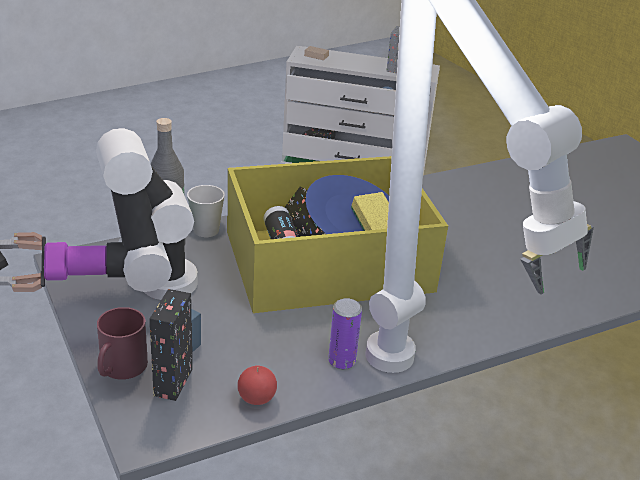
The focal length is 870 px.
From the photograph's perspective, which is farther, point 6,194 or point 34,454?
point 6,194

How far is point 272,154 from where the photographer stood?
160.60 inches

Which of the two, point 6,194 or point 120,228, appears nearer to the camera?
point 120,228

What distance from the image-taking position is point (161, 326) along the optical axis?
4.787 ft

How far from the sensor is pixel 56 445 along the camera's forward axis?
2.534 meters

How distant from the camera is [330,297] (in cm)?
179.7

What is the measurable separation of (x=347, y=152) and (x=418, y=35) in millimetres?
2159

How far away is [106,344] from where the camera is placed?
60.27 inches

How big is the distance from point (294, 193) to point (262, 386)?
1.930ft

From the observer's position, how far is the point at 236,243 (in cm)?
188.7

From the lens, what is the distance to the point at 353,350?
1623 millimetres

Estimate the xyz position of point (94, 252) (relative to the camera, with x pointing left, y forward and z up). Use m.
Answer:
(0.431, 1.669, -0.024)

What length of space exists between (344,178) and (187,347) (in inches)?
22.70

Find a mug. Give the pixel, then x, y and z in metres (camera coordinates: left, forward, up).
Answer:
(122, 350), at (0.350, 1.547, -0.196)

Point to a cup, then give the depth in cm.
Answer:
(206, 209), 192.9 cm

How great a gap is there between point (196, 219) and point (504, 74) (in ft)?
3.074

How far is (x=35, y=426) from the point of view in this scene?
101.92 inches

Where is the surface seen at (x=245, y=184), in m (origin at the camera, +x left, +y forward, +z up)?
(0.165, 1.934, 0.123)

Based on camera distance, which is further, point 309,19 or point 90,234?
point 309,19
